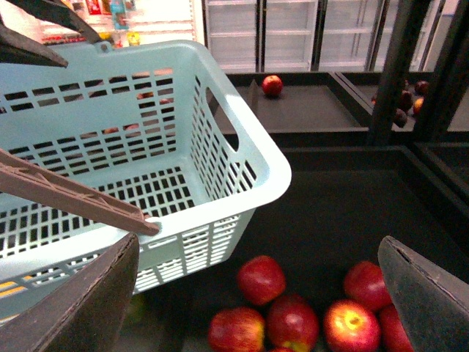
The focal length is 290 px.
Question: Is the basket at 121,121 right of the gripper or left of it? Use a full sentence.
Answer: The basket at 121,121 is positioned to the gripper's left.

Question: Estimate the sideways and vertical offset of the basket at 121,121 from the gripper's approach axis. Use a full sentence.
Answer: To center the basket at 121,121 on the tool axis, the gripper moves 17.5 centimetres to the left and 6.9 centimetres down.

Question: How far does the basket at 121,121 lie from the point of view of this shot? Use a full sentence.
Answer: From the viewpoint of this photo, the basket at 121,121 is 42.5 centimetres away.

